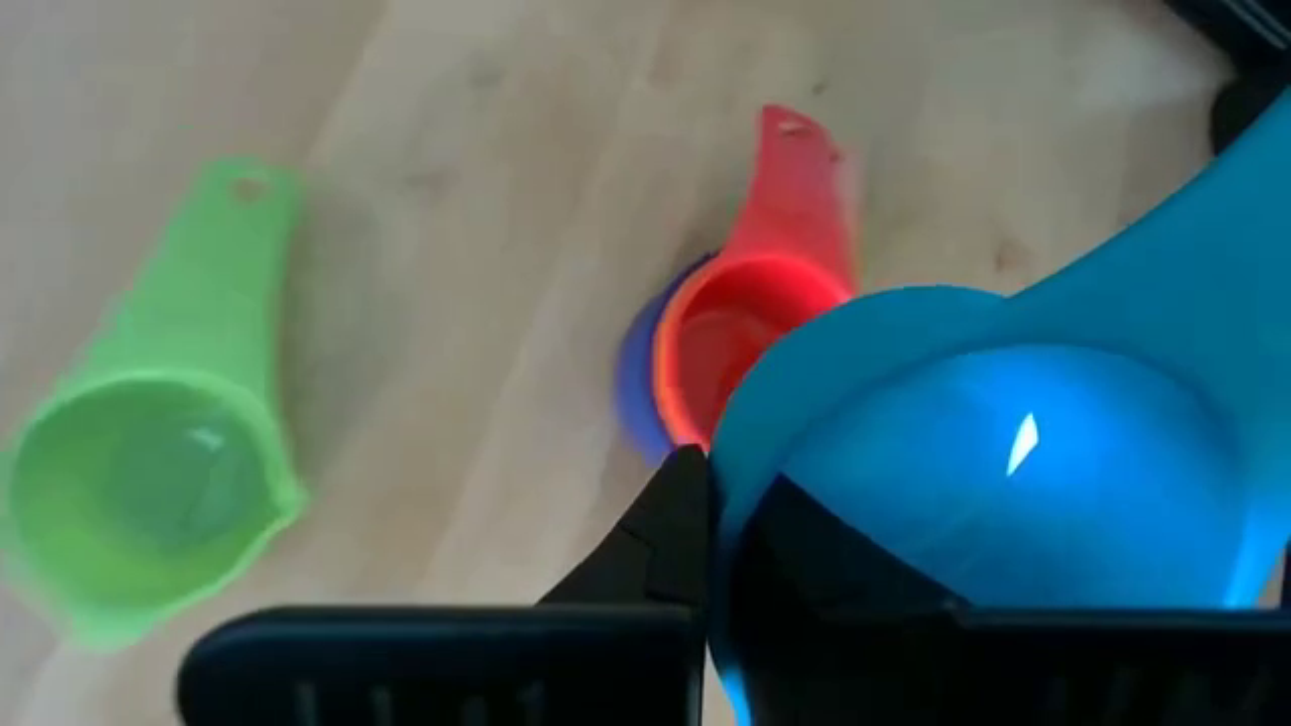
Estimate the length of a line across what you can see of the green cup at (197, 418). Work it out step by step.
Physical span ≈ 6.8 cm
Edge pixels: (93, 344), (303, 494)
Span in the image = √((303 − 93)² + (494 − 344)²) = 258 px
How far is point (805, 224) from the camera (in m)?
0.230
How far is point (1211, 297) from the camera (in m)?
0.093
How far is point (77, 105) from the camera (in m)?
0.207
